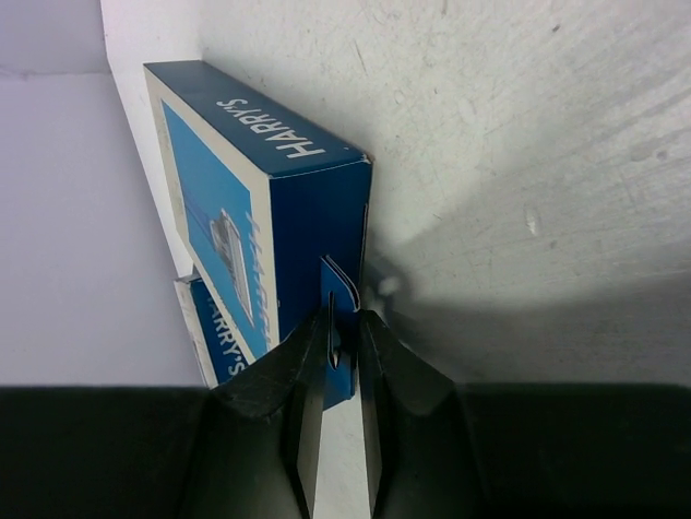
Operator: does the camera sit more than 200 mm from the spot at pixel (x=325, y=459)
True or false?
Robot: True.
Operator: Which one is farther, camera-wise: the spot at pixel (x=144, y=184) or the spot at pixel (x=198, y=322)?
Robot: The spot at pixel (x=144, y=184).
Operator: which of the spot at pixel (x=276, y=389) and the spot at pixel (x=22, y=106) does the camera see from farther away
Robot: The spot at pixel (x=22, y=106).
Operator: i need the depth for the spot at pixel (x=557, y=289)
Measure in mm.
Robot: Approximately 88 mm.
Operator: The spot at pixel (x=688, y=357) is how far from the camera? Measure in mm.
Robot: Approximately 70 mm.
